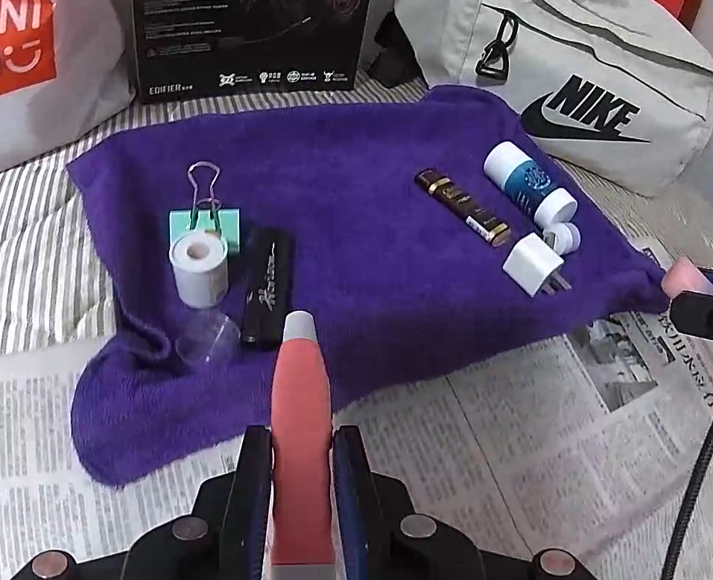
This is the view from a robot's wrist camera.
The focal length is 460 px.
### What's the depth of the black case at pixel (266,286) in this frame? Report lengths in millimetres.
236 millimetres.

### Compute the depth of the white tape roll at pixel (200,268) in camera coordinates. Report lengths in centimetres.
21.4 centimetres.

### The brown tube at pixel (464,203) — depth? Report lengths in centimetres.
The brown tube at pixel (464,203) sits about 31.7 centimetres away.

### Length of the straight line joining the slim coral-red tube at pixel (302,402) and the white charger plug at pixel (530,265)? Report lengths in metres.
My estimate is 0.202 metres.

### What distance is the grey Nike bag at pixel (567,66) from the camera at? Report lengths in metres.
0.354 metres from the camera.

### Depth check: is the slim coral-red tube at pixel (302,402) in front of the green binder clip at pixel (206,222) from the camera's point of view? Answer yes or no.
yes

